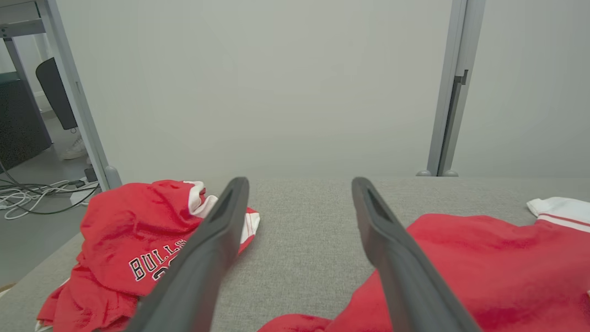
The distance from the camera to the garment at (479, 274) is 20.3cm.
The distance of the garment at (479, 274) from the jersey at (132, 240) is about 33.2cm.
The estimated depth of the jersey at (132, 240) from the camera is 29.0cm.
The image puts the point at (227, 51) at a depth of 67.9cm.
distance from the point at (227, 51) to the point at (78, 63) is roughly 44.6cm
